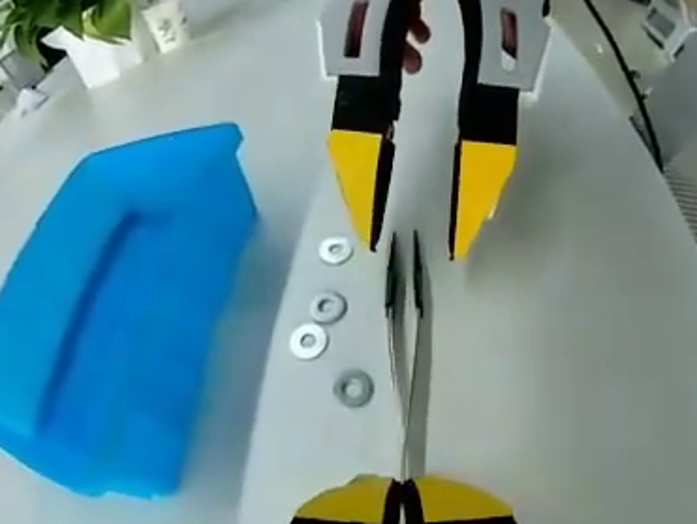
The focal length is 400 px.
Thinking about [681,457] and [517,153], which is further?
[517,153]

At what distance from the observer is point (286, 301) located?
175mm

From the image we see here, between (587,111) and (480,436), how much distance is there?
245 mm

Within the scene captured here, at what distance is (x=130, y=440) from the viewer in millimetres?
106

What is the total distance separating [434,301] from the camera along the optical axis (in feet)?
0.532

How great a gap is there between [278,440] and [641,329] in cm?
15.7

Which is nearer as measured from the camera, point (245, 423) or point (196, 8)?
point (245, 423)

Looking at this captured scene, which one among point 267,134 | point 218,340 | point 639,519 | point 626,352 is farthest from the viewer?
point 267,134

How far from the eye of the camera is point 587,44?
195.2 centimetres

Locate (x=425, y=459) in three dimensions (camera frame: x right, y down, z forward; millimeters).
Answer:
(25, 68, 123)

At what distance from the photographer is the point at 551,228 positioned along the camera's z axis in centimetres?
17.6

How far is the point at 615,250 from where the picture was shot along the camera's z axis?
161mm

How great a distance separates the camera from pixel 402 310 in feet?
0.532

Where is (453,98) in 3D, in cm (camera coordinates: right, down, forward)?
(7.3, -12.0, 26.4)

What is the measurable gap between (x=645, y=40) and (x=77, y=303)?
3.519 meters

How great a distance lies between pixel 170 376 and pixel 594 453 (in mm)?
160

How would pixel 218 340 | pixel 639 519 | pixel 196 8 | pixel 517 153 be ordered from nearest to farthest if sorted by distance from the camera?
pixel 639 519, pixel 218 340, pixel 517 153, pixel 196 8

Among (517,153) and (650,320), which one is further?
(517,153)

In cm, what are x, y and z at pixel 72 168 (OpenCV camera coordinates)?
(-27.9, -9.9, 31.9)

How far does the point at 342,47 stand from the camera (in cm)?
13.3

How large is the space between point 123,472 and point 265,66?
364 millimetres

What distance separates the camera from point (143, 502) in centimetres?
12.6

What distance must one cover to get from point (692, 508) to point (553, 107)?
10.31 inches
